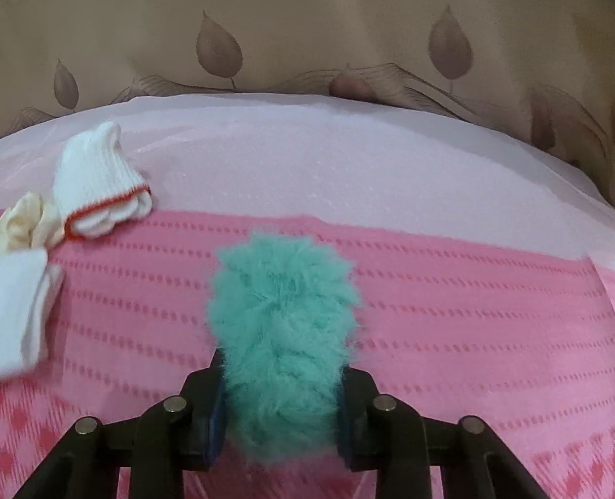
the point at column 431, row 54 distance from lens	27 centimeters
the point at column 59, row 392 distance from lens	10 centimeters
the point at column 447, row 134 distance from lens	28 centimeters
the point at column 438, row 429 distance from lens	7 centimeters
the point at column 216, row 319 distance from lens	10 centimeters
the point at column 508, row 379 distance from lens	11 centimeters
